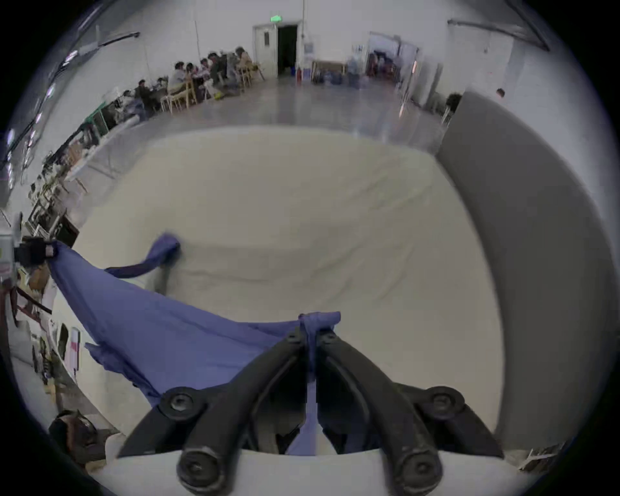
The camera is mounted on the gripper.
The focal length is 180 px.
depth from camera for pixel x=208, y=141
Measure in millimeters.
Approx. 778 mm.
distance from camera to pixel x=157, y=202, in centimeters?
Approx. 53.9 cm.
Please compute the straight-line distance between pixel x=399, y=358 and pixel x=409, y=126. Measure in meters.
Approx. 3.675 m.
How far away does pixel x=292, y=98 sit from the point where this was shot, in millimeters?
Approx. 2712 mm.
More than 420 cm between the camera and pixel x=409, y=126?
Nope.
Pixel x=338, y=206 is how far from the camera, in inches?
Approx. 22.1 in.
